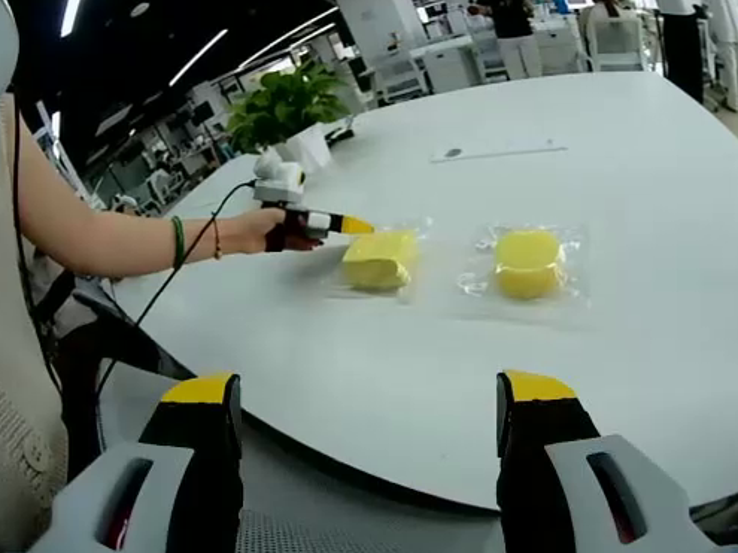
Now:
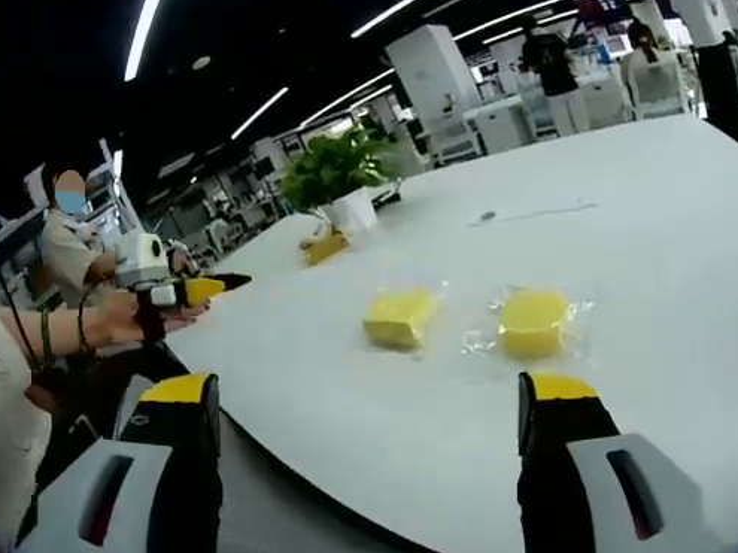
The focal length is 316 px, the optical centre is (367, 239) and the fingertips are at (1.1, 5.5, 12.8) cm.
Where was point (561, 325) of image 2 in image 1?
[556, 266]
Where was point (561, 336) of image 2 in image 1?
[557, 276]
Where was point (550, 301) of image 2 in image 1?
[543, 242]
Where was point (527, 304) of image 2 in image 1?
[520, 244]
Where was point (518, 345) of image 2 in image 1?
[513, 285]
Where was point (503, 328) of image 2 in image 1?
[499, 268]
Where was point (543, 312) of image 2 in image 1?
[538, 252]
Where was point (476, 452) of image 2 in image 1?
[480, 397]
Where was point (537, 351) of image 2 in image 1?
[534, 291]
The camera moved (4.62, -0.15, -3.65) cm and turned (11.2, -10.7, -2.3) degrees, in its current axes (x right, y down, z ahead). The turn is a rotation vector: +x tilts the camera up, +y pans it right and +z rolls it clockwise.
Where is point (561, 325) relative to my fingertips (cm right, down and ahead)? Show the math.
In image 1: (556, 266)
Lens distortion: large, but it mostly cancels out here
Without the rotation = (556, 266) rotated by (-11.2, 10.7, 2.3) degrees = (656, 350)
Parallax in x = 656 - 561 = 95 px
Pixels from centre = 656 - 367 = 289 px
Depth = (focal length * move right - pixels from centre * move ahead) / parallax = (316 * 4.62 - 289 * (-3.65)) / 95 = (1459.92 - (-1054.85)) / 95 = 2514.77 / 95 = 26.5 cm
Right of the camera ~ 19.5 cm
Down from the camera ~ 8.6 cm
Offset = (right, down, depth) - fingertips = (19.5, 8.6, 26.5) - (1.1, 5.5, 12.8) = (18.4, 3.1, 13.7) cm
Between the fingers? no
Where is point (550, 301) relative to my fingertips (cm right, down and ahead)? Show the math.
In image 1: (543, 242)
Lens distortion: large, but it mostly cancels out here
Without the rotation = (543, 242) rotated by (-11.2, 10.7, 2.3) degrees = (635, 319)
Parallax in x = 635 - 550 = 85 px
Pixels from centre = 635 - 367 = 268 px
Depth = (focal length * move right - pixels from centre * move ahead) / parallax = (316 * 4.62 - 268 * (-3.65)) / 85 = (1459.92 - (-978.2)) / 85 = 2438.12 / 85 = 28.7 cm
Right of the camera ~ 19.3 cm
Down from the camera ~ 6.5 cm
Offset = (right, down, depth) - fingertips = (19.3, 6.5, 28.7) - (1.1, 5.5, 12.8) = (18.2, 1.0, 15.9) cm
Between the fingers? no
